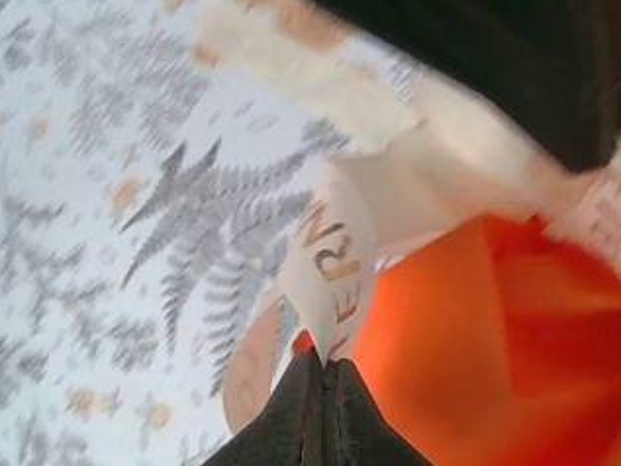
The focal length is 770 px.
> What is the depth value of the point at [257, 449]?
0.095 metres
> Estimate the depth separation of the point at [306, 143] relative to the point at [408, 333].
0.149 metres
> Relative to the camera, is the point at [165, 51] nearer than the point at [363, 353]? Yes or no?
No
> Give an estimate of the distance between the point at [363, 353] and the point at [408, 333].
0.011 metres
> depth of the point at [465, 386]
0.174 metres
